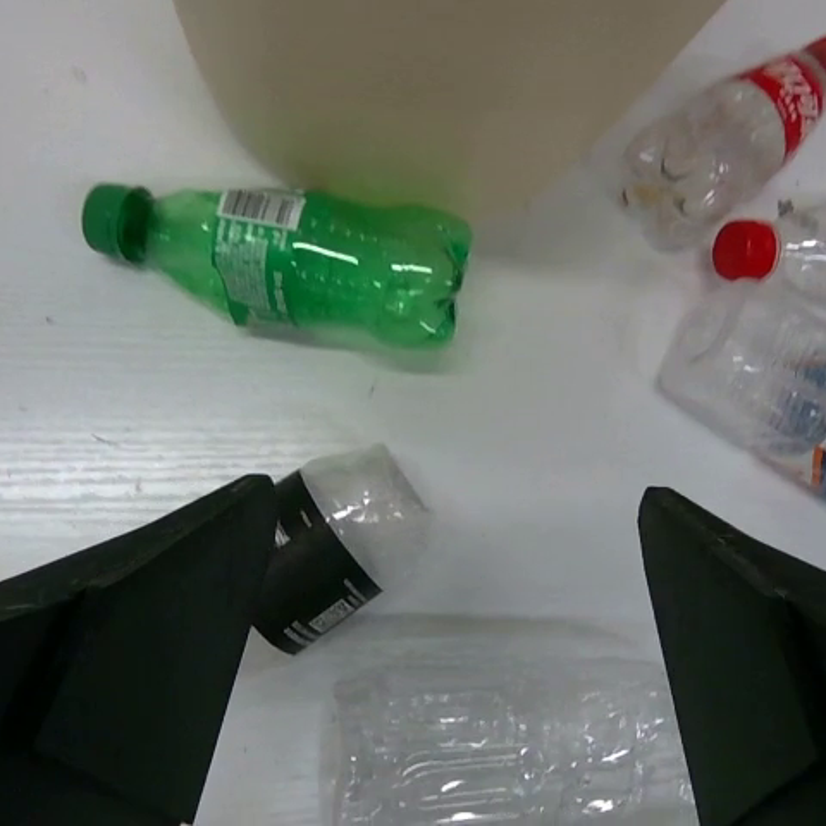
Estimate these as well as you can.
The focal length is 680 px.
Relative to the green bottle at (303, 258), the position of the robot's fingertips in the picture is lower.
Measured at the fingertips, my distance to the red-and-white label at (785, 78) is 0.31 m.
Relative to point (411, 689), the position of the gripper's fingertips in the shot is higher.
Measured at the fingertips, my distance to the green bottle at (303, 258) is 0.15 m.
